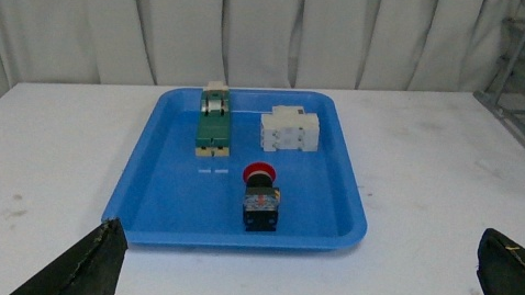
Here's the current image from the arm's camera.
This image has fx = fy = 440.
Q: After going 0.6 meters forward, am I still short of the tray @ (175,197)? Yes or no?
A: No
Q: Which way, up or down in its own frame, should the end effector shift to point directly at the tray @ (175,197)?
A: down
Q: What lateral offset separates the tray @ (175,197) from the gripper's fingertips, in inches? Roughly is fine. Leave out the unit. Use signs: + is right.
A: -4
